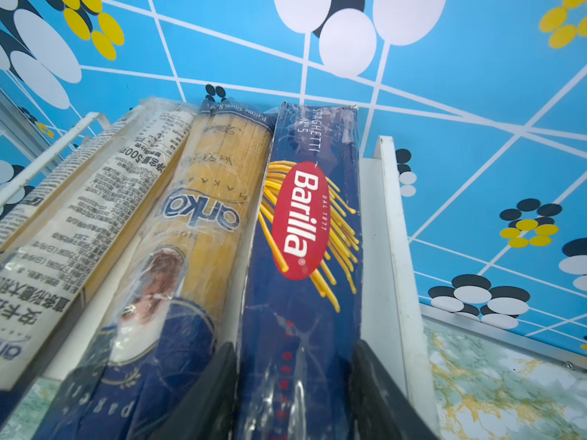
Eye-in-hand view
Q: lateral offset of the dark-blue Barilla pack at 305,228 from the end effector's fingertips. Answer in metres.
0.008 m to the right to line up with the dark-blue Barilla pack at 305,228.
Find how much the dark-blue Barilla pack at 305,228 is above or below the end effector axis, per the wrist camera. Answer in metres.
Looks like 0.025 m up.
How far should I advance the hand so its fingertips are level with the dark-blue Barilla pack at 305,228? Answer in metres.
Close to 0.047 m.
